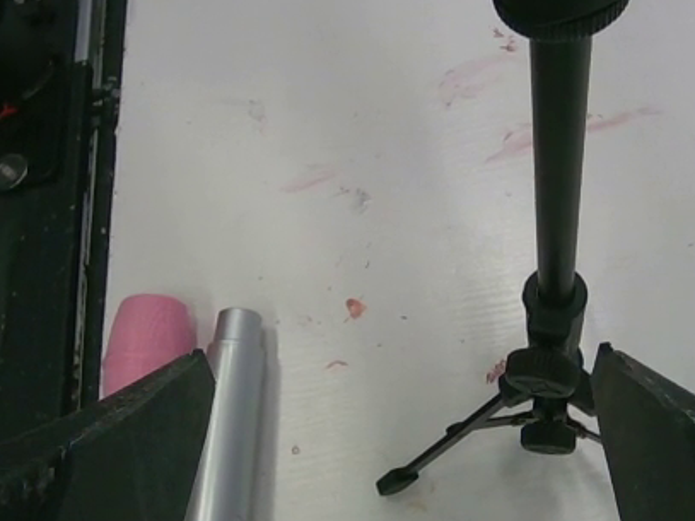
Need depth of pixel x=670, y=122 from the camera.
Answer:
~39.5 centimetres
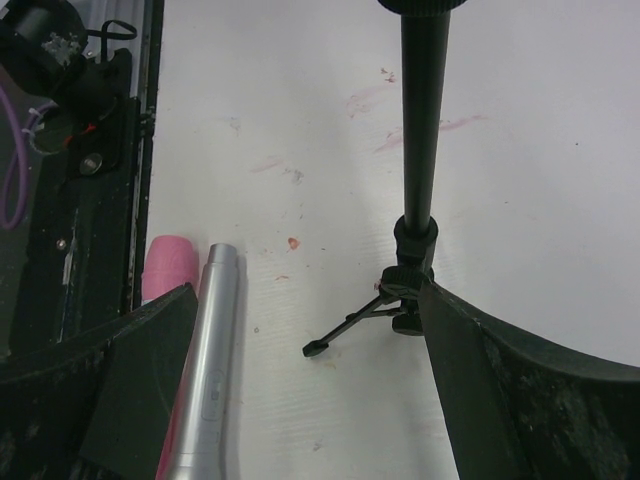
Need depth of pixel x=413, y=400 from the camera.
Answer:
~29.9 centimetres
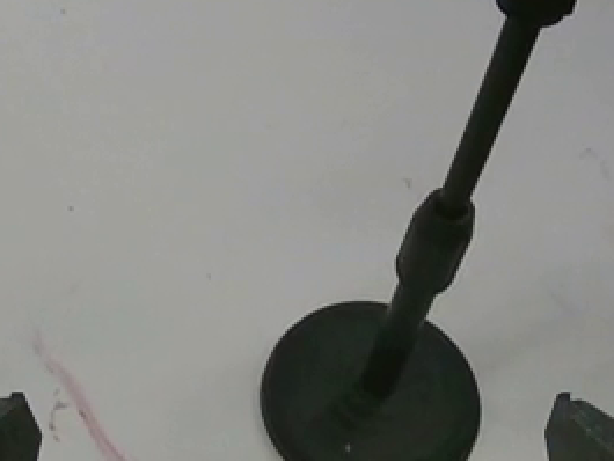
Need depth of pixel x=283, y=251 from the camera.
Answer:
~50.6 centimetres
